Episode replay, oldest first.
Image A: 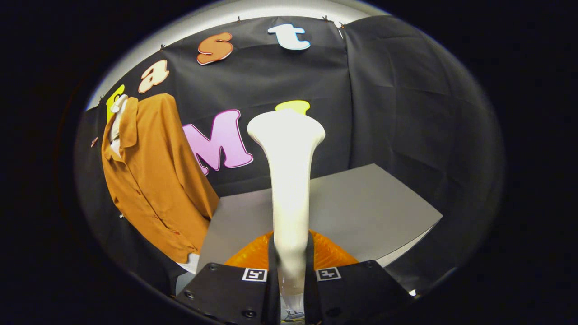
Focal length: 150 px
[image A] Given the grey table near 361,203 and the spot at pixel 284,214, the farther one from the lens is the grey table near 361,203.
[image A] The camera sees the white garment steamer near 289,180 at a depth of five inches.
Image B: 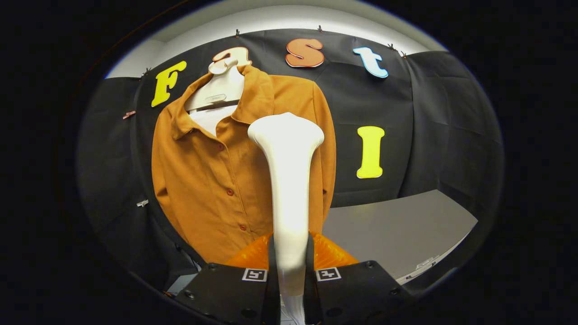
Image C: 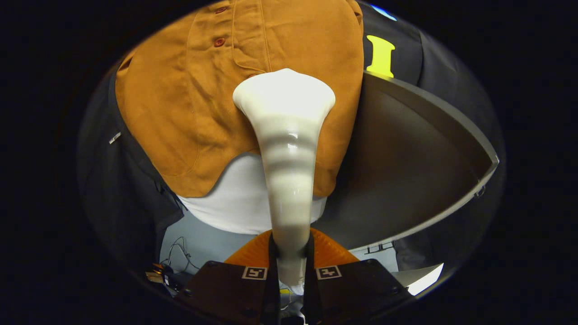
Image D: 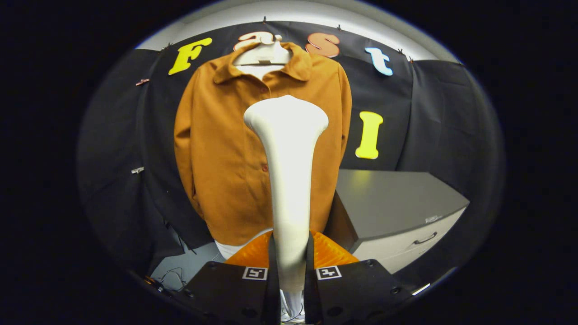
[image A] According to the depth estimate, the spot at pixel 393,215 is ten inches from the camera.
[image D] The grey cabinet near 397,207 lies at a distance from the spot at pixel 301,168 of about eleven inches.
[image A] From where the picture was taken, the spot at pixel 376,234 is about nine inches away.
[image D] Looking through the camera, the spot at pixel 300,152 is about five inches away.
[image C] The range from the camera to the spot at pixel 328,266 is three inches.
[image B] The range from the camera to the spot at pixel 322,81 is twenty-three inches.
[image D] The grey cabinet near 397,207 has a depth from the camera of ten inches.
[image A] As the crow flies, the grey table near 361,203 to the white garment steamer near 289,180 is ten inches.
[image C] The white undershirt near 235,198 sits nine inches from the camera.
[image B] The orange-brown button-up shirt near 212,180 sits ten inches from the camera.
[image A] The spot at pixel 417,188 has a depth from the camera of twenty-two inches.
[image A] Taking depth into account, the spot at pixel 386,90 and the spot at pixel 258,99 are twenty-five inches apart.
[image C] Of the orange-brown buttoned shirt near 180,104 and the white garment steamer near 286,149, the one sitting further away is the orange-brown buttoned shirt.
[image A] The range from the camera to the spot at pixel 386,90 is twenty-one inches.
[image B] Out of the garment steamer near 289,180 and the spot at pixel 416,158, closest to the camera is the garment steamer near 289,180.
